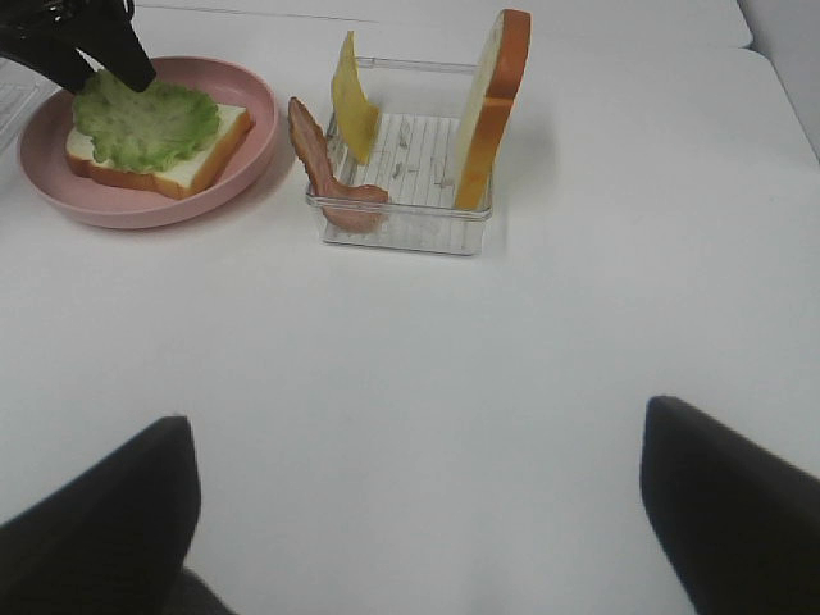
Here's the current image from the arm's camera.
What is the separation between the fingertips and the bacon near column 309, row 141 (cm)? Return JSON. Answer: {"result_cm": 36.1}
